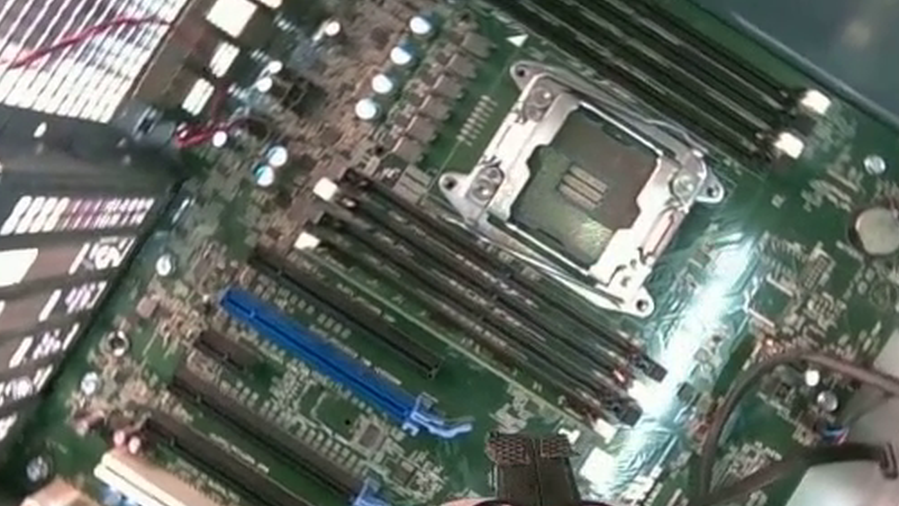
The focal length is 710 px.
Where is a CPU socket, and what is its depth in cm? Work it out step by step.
Location: (584, 184)
Opposite edges: (497, 132), (671, 238)
Size in pixels = √((671 − 497)² + (238 − 132)²) = 204 px
Physical size ≈ 8.4 cm
Distance from the camera = focal length × physical size ÷ size in pixels = 710 × 8.4 ÷ 204 = 29.2 cm
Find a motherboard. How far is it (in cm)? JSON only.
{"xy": [512, 193], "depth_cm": 28.9}
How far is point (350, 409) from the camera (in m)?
0.295
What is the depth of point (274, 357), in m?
0.296
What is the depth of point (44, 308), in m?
0.253
